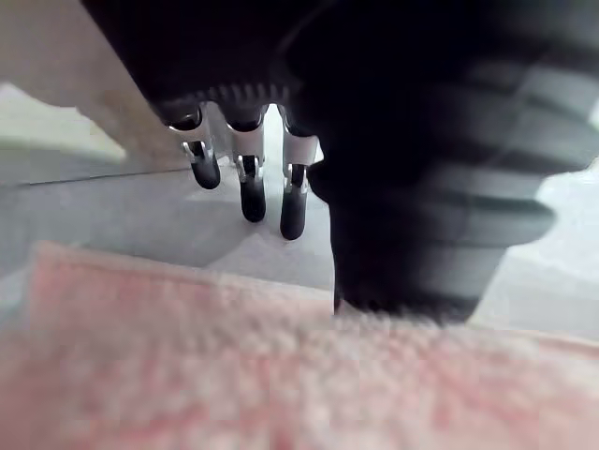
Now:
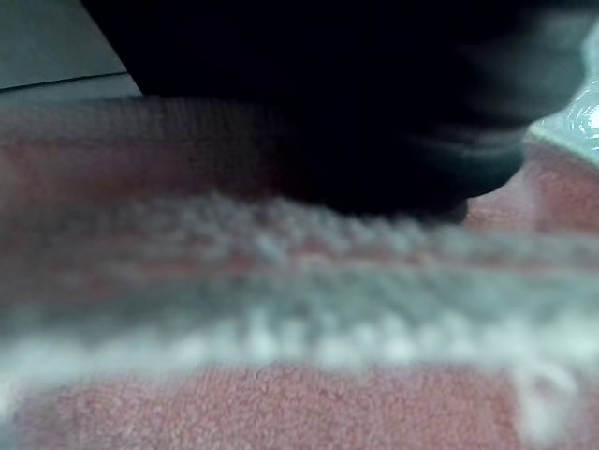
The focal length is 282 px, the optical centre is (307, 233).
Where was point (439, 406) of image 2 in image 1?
out of view
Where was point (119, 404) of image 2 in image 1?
out of view
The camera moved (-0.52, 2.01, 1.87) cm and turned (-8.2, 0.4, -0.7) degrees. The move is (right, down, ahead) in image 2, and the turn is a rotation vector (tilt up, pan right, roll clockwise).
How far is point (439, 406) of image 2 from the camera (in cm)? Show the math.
Match in image 1: out of view, so can't triangulate
Depth by eye ≈ 6.2 cm
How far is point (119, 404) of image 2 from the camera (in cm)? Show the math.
Match in image 1: out of view, so can't triangulate
Depth by eye ≈ 5.9 cm
